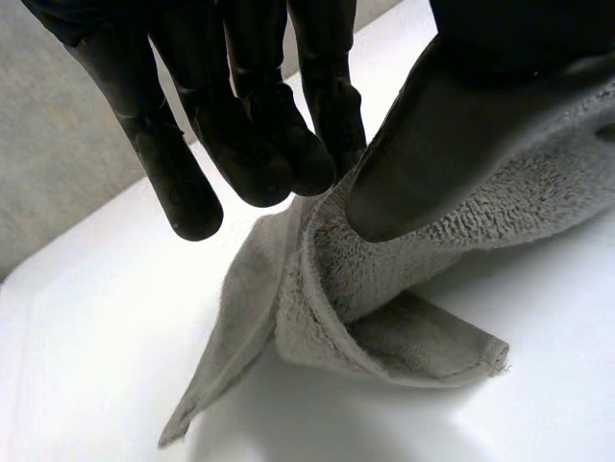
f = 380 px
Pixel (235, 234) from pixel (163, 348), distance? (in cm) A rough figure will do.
15cm
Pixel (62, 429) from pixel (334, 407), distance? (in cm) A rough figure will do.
26cm
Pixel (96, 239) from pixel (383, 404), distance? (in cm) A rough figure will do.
52cm
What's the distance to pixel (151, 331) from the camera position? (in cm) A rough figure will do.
38cm
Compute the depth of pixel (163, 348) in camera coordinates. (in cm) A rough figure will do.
35cm
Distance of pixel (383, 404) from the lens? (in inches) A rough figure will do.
9in
